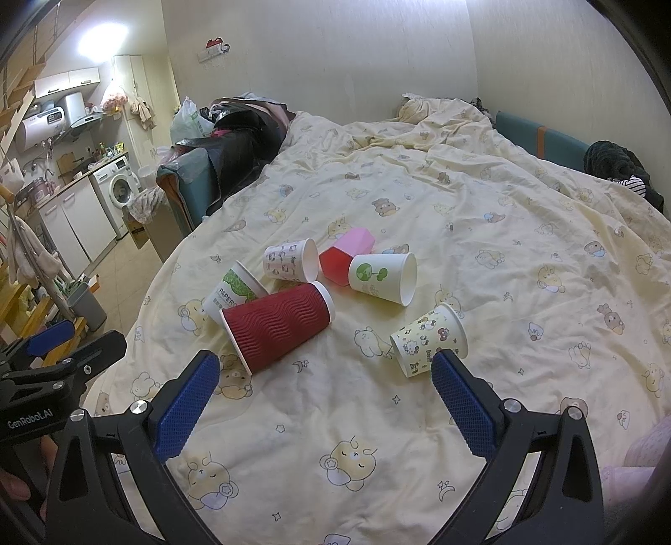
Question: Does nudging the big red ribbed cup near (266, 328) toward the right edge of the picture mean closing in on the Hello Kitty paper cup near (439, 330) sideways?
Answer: yes

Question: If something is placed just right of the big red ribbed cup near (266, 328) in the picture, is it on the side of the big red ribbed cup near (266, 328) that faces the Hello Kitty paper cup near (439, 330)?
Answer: yes

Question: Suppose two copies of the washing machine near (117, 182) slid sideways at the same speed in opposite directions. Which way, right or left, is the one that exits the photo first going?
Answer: left

